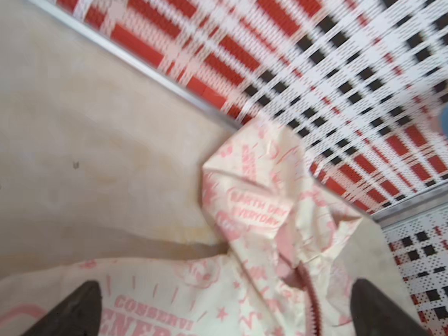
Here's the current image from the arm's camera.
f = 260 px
Operator: The zipper located at (316, 318) relative to the end effector axis, up/down, as seen from the wrist camera? Use inches. Leave out the unit. Positive means up.
Robot: -6.7
